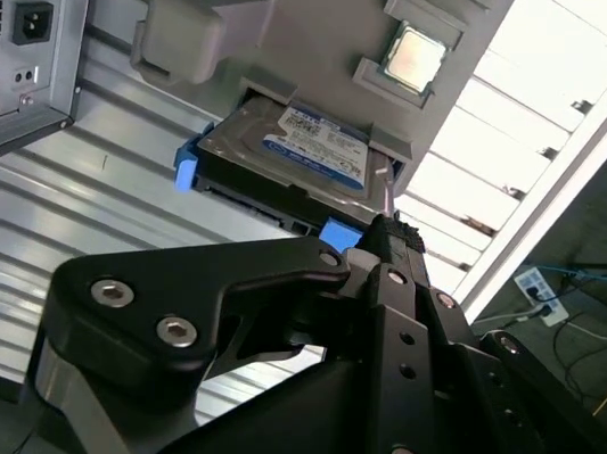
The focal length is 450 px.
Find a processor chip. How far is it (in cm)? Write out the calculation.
Location: (413, 62)
Opposite edges: (392, 47), (437, 72)
Apparent size = sqrt((437 - 392)^2 + (72 - 47)^2) = 51 px
Real size: about 3.5 cm
Distance from the camera = focal length * real size / apparent size = 450 * 3.5 / 51 = 30.9 cm
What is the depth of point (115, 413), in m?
0.07
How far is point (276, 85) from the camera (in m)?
0.31
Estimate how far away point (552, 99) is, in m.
0.33
